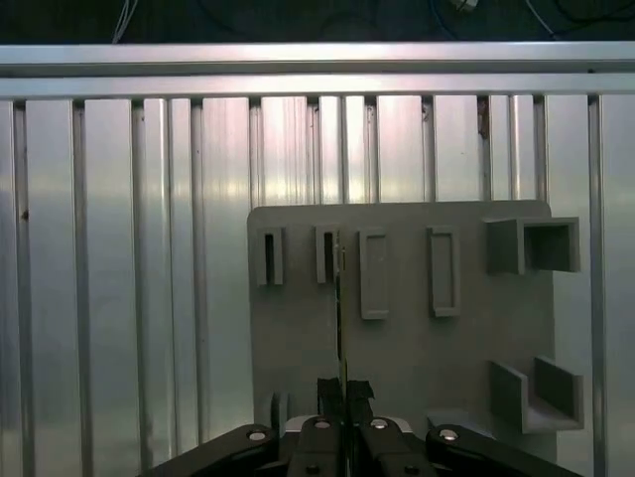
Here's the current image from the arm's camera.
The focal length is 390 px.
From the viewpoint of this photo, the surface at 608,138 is 0.276 m away.
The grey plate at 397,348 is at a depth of 0.263 m.
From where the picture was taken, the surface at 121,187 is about 0.266 m away.
